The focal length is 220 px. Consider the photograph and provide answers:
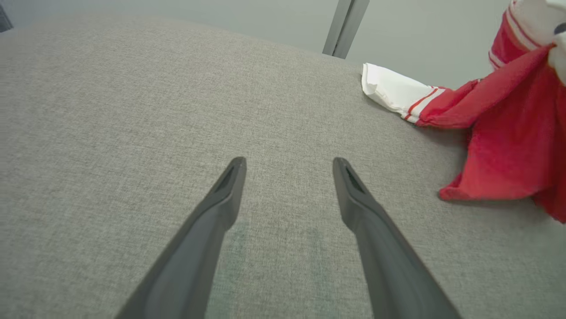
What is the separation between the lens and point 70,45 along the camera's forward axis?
0.225 meters

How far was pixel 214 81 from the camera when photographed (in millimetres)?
225

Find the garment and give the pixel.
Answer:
[508,133]

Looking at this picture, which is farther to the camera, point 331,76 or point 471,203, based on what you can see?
point 331,76

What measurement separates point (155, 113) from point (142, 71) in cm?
6.8

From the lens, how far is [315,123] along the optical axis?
0.691 ft

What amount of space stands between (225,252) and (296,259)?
4.3cm

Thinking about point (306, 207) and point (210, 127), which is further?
point (210, 127)

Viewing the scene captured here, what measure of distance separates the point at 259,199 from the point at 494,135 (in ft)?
0.741

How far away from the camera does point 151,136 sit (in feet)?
0.535

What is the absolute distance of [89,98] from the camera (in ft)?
0.577

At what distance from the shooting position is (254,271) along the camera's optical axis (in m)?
0.122

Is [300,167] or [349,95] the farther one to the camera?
[349,95]

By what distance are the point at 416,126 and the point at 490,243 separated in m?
0.131

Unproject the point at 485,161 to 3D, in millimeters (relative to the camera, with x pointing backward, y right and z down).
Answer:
(-188, 182, 7)

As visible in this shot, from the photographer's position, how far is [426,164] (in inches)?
8.06

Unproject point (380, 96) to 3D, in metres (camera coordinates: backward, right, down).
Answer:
(-0.263, 0.118, -0.069)

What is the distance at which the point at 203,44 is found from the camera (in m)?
0.283
